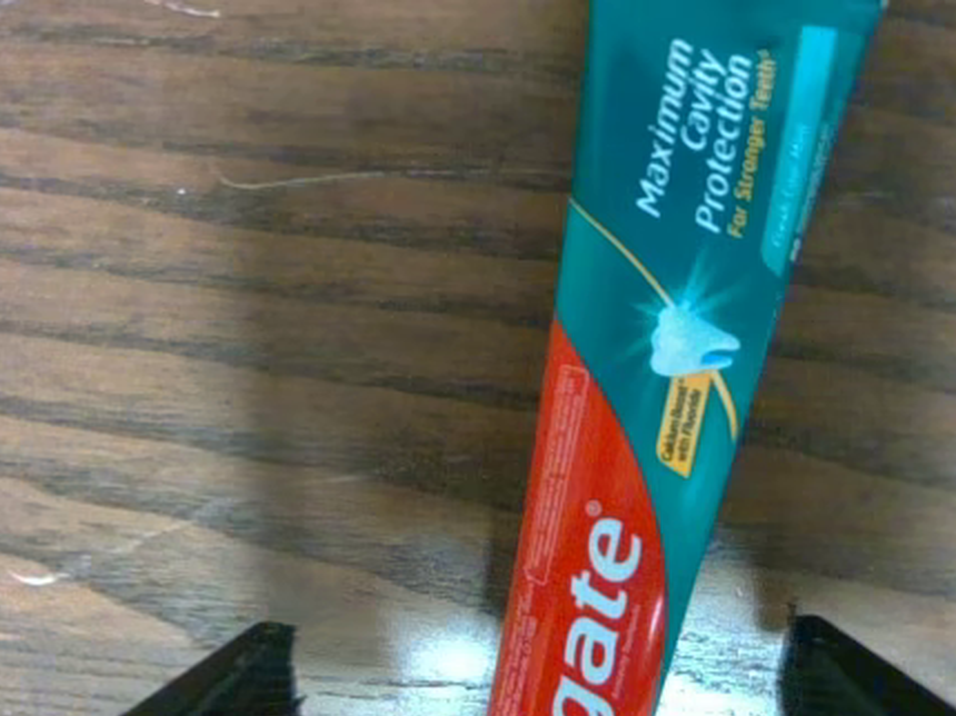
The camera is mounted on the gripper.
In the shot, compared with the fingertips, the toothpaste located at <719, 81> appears higher.
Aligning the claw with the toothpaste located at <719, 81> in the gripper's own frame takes 22 mm right and 69 mm up.
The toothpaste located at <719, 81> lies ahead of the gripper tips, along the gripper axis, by 16 mm.
